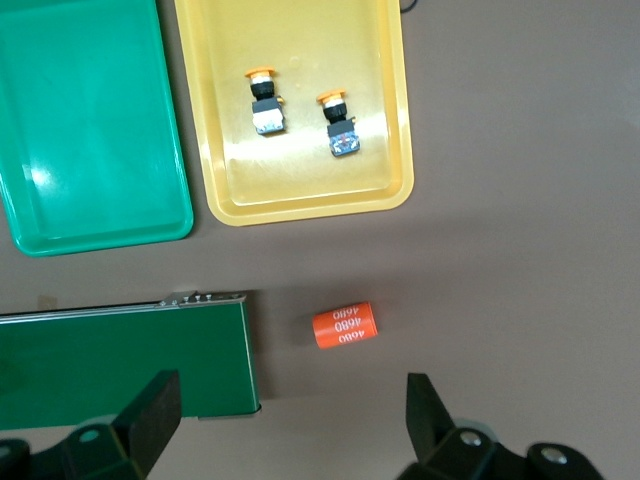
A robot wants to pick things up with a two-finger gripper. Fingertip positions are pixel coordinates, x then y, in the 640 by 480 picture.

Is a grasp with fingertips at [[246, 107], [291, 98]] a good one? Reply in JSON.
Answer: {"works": true}

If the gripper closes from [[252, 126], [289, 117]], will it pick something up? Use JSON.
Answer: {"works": true}

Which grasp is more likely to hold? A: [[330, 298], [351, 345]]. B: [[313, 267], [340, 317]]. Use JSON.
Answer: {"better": "A", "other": "finger_hits_object"}

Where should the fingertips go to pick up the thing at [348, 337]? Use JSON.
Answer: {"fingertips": [[336, 293], [353, 348]]}

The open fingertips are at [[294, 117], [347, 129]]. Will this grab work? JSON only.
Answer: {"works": false, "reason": "finger_hits_object"}

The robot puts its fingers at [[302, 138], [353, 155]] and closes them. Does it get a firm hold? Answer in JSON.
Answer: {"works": false, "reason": "finger_hits_object"}

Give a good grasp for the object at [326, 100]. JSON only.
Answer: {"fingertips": [[318, 130], [359, 118]]}

